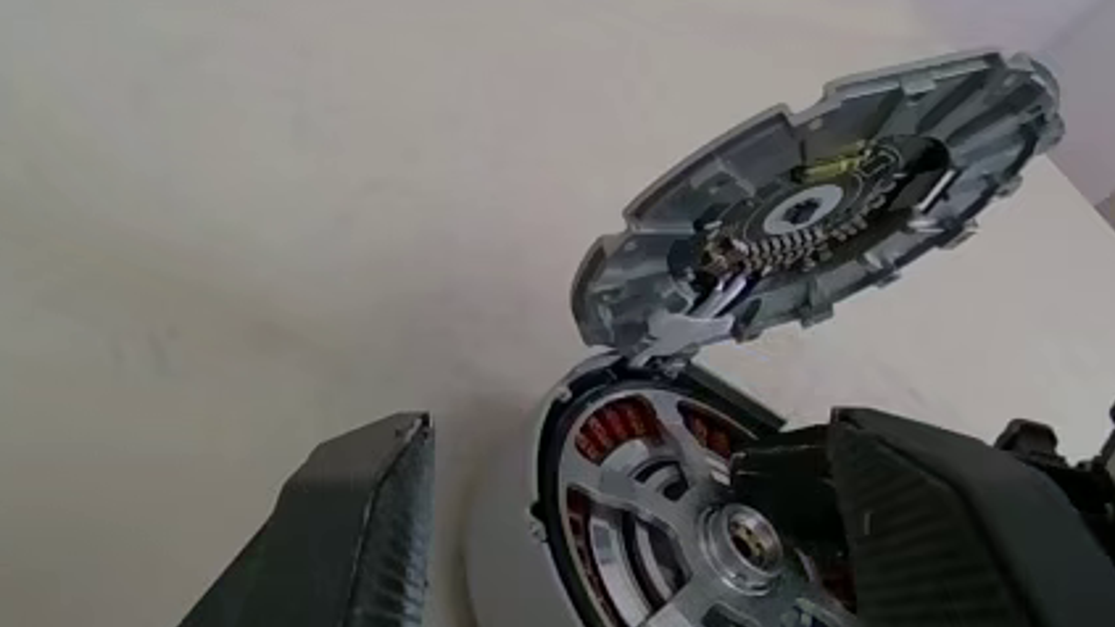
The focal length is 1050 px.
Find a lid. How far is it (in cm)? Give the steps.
Position in the image: (802, 212)
Edge pixels: (583, 337), (1044, 71)
Apparent size = √((1044 − 583)² + (337 − 71)²) = 532 px
Physical size ≈ 8.9 cm
Distance from the camera = focal length × physical size ÷ apparent size = 1050 × 8.9 ÷ 532 = 17.6 cm
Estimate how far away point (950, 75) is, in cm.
15.1
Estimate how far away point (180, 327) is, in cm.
19.3
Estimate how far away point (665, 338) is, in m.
0.21
